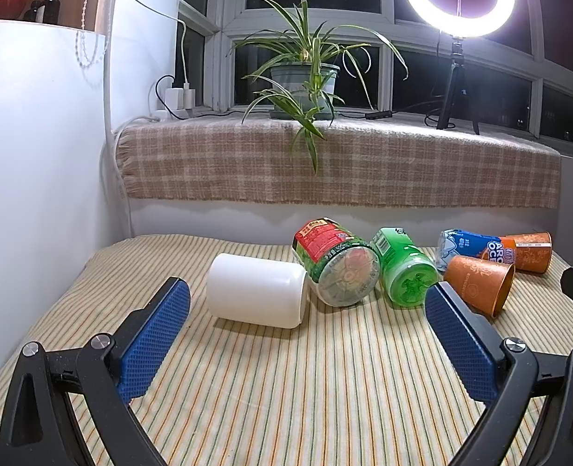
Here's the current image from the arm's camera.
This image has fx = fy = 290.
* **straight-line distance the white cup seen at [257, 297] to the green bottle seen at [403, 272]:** 16.2 cm
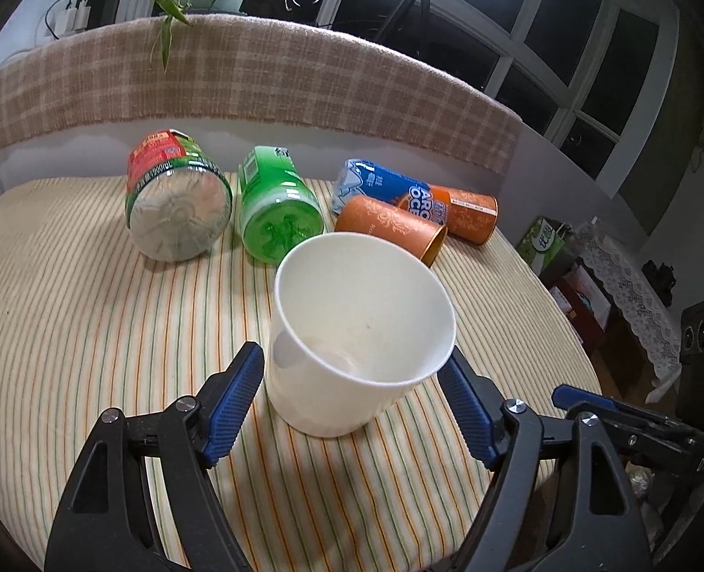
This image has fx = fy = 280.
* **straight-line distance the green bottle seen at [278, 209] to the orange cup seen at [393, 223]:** 9.1 cm
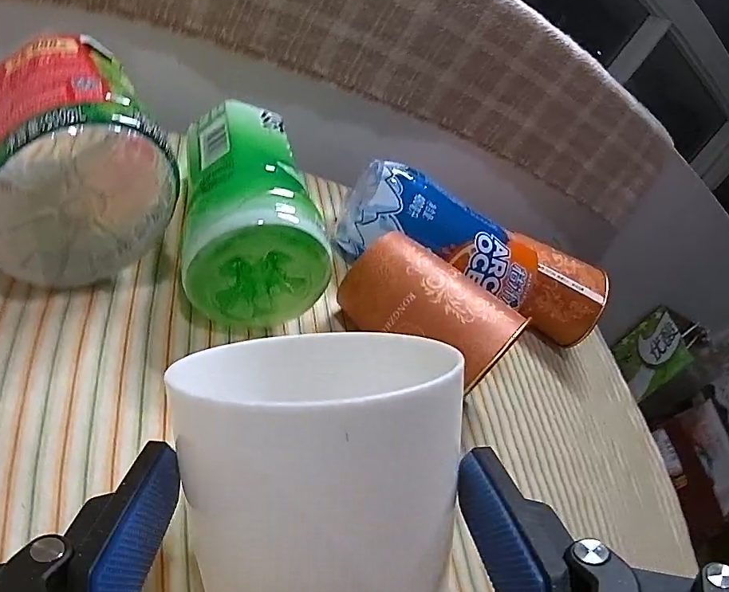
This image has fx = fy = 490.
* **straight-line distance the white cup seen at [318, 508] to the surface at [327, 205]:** 27.8 cm
